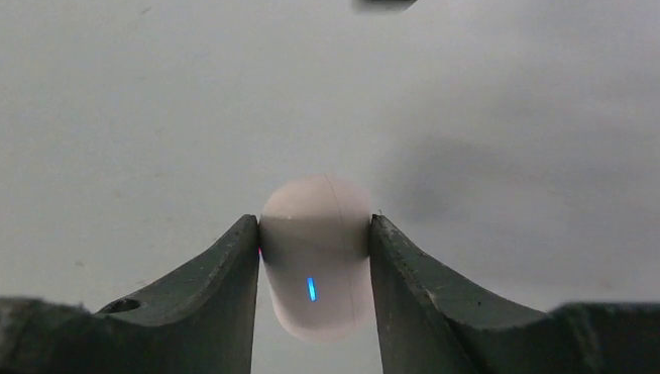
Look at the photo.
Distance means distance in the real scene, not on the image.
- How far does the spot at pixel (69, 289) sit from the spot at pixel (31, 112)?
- 8 cm
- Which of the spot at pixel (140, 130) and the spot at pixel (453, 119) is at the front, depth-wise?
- the spot at pixel (140, 130)
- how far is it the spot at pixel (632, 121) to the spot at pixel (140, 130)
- 27 cm
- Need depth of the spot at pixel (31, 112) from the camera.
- 18 cm
